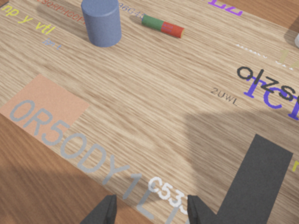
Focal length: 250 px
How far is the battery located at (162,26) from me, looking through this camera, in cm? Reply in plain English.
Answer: The distance from the camera to the battery located at (162,26) is 24.7 centimetres.
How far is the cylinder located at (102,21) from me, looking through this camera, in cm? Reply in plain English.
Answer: The distance from the camera to the cylinder located at (102,21) is 21.6 centimetres.
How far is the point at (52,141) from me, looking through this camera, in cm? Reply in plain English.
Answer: The distance from the camera to the point at (52,141) is 19.2 centimetres.
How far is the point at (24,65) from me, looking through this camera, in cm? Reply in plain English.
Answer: The distance from the camera to the point at (24,65) is 23.0 centimetres.
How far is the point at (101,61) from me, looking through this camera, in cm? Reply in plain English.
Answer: The distance from the camera to the point at (101,61) is 23.4 centimetres.
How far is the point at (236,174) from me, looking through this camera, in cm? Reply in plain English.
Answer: The distance from the camera to the point at (236,174) is 18.3 centimetres.
